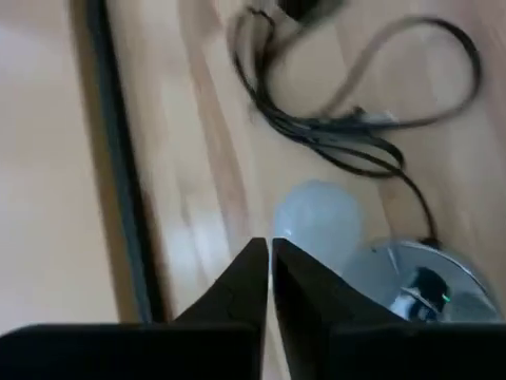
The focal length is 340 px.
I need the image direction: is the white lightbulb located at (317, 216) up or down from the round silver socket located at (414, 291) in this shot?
Up

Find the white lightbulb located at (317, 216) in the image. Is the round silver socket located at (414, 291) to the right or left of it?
Right

